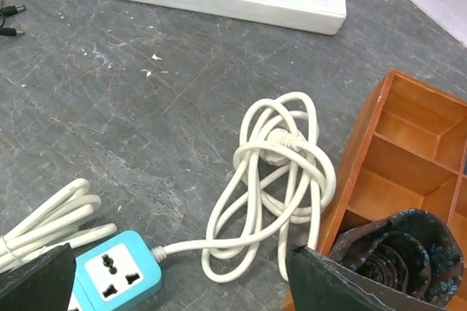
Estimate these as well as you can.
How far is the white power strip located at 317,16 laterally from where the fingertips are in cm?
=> right by 15.4
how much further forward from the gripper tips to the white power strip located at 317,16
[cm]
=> 35.9
